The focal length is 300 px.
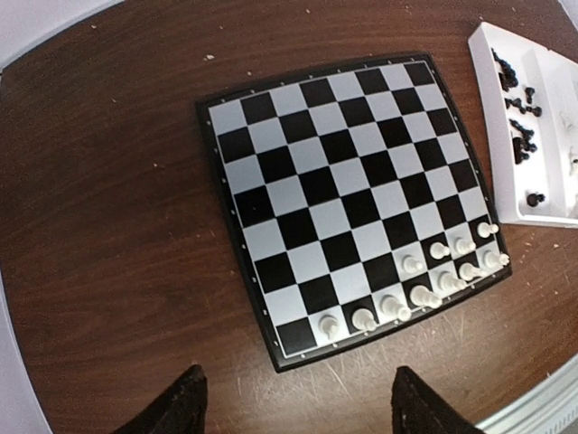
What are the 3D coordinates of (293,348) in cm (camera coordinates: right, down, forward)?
(-0.4, 11.4, 26.9)

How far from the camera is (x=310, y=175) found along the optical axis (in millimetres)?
285

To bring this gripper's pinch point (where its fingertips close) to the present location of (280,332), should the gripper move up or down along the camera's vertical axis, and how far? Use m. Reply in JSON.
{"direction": "down", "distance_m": 0.045}

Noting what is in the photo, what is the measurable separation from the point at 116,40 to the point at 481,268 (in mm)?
534

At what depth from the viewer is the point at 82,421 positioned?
0.26 m

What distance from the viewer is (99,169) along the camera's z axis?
0.962ft

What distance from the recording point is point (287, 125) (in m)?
0.29

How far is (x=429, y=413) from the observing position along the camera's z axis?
63 mm

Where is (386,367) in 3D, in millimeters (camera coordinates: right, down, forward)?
(94, 148, 287)

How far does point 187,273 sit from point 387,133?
0.25 m

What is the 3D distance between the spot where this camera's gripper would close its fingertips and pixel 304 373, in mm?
213

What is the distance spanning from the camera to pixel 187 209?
293 mm

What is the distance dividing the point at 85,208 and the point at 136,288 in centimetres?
11.3

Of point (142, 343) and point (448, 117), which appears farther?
point (448, 117)

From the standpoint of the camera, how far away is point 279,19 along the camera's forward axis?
1.051 feet

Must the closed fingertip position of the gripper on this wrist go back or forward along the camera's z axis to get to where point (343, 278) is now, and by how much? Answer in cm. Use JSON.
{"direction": "forward", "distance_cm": 18.4}

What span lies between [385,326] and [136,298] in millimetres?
253

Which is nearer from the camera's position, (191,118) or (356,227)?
(356,227)

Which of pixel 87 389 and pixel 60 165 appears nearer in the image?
pixel 87 389

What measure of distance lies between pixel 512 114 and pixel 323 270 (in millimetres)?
329

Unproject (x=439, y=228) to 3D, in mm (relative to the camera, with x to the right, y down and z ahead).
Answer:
(144, 2, 286)

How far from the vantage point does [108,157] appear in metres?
0.29

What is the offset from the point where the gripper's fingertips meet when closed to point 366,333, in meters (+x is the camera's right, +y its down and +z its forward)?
(0.065, 0.049, 0.181)

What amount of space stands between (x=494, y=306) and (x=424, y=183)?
0.17 metres

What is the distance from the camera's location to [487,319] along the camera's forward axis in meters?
0.30
